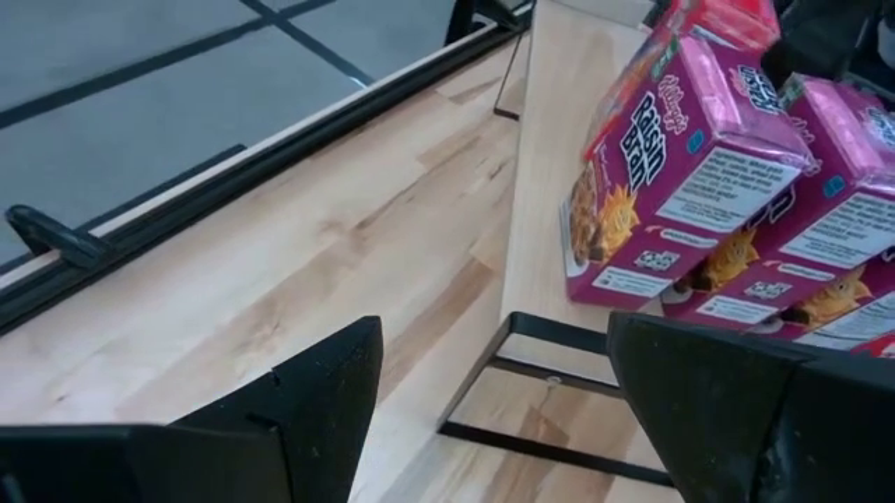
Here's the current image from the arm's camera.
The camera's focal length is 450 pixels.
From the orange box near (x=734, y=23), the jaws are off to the left as seen in the photo.
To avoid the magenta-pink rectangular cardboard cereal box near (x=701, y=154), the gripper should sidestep left.
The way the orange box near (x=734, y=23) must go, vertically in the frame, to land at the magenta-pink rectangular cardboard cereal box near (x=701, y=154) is down.
